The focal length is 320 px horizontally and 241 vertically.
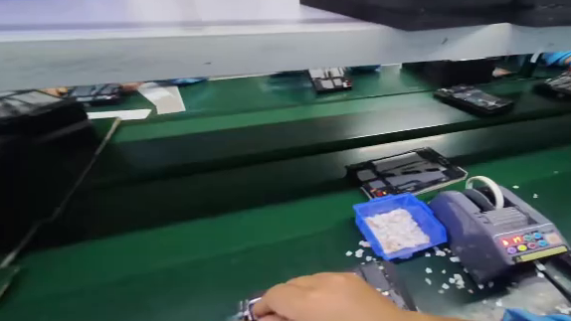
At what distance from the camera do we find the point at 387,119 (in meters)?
0.94

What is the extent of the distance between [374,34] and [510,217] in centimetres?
40.4

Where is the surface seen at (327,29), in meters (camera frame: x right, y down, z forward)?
(0.043, -0.170, 0.306)

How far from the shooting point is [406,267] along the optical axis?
512 millimetres

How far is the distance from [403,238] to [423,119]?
1.843 feet

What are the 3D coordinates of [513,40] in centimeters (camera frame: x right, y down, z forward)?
(28.0, -19.9, 33.7)

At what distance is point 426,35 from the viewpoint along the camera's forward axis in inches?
12.54

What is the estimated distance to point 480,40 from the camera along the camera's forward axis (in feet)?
1.10

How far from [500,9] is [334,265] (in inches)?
20.99

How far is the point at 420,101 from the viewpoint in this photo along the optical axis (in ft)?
3.37

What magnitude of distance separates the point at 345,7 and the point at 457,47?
0.479 feet

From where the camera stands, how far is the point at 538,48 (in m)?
0.35

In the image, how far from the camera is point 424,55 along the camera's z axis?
0.35 m

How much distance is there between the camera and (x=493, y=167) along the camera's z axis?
70.9 cm

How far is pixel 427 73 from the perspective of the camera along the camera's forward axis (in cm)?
127.1

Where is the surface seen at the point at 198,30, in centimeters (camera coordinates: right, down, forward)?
(-7.3, -15.1, 29.8)
